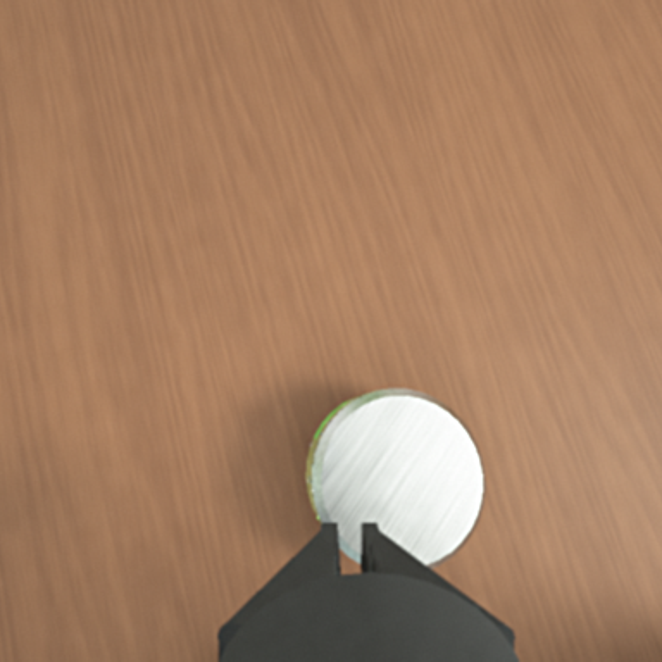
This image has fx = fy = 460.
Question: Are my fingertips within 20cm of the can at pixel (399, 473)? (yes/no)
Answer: yes

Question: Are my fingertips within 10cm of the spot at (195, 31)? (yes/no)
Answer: no

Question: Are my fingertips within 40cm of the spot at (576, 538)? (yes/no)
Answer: yes

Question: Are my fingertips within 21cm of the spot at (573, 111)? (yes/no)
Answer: no

